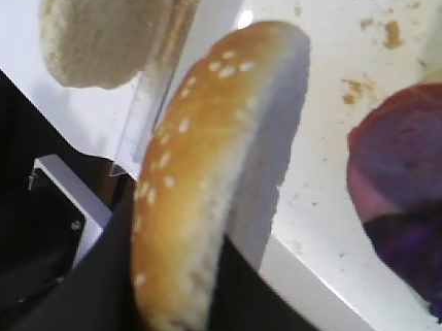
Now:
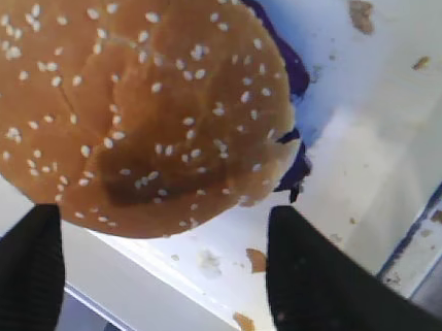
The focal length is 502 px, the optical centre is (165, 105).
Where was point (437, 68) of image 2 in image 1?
out of view
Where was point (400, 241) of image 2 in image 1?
out of view
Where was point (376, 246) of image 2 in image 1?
out of view
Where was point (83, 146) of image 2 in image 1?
out of view
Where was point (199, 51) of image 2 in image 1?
out of view
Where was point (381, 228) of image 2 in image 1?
out of view
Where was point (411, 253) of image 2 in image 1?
out of view
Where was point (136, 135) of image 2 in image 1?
out of view
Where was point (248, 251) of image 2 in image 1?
on the gripper
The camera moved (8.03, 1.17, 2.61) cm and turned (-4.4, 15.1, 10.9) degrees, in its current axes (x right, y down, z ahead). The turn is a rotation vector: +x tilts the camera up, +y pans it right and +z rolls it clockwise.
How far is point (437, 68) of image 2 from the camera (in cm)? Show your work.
Same point in image 1: out of view, so can't triangulate
Estimated depth ≈ 14.9 cm
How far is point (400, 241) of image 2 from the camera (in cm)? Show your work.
Same point in image 1: out of view, so can't triangulate
Estimated depth ≈ 16.5 cm
